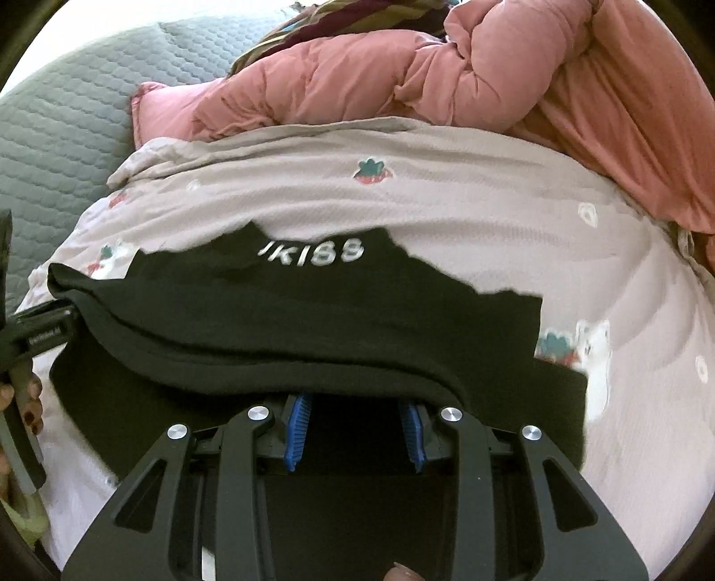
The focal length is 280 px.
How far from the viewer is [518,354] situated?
13.9 cm

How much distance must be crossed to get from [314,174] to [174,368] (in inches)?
11.51

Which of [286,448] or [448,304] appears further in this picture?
[448,304]

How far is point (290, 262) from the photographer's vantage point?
22.9cm

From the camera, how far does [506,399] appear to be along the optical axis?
0.12 meters

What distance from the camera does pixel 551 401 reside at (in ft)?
0.38

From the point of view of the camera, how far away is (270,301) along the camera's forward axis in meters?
0.17

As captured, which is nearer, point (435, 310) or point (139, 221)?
point (435, 310)

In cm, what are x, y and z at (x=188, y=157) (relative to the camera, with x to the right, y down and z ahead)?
(-35.4, -29.1, 45.4)

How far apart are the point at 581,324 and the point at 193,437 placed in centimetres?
25.4

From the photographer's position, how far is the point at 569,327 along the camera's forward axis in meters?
0.17

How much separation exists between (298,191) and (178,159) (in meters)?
0.40

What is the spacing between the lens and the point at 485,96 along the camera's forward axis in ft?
0.87

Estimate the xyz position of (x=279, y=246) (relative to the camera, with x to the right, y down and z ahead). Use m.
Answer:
(-0.070, -0.043, 0.243)

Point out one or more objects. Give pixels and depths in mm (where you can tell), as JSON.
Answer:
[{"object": "grey quilted cover", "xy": [58, 134]}, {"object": "rumpled pink quilt", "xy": [447, 76], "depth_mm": 279}]

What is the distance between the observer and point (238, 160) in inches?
16.37

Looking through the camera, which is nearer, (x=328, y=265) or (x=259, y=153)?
(x=328, y=265)

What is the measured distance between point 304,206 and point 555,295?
0.846 feet
